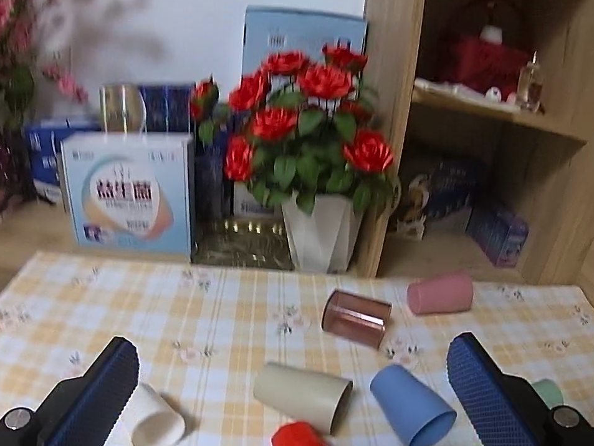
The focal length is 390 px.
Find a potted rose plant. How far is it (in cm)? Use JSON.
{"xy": [305, 149], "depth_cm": 54.8}
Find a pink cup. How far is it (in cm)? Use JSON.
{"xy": [447, 292], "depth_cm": 60.4}
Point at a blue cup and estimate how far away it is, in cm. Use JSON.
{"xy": [416, 411], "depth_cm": 37.3}
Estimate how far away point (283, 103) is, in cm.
52.9
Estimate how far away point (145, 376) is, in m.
0.455
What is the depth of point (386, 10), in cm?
62.7
